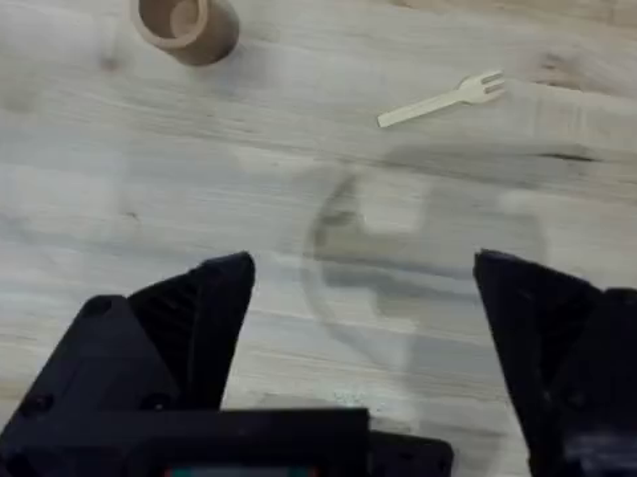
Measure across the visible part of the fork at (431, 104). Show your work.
Real size ≈ 11.4 cm
Opposite edges: (377, 123), (504, 80)
Size in the image = √((504 - 377)² + (123 - 80)²) = 134 px
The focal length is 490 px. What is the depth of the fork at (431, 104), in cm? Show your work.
Depth = focal length · real size / size in the image = 490 · 11.4 / 134 = 41.7 cm
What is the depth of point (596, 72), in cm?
41.3
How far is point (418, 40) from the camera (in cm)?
41.2
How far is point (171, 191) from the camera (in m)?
0.429
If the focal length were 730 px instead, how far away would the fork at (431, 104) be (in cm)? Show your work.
Depth = focal length · real size / size in the image = 730 · 11.4 / 134 = 62.1 cm
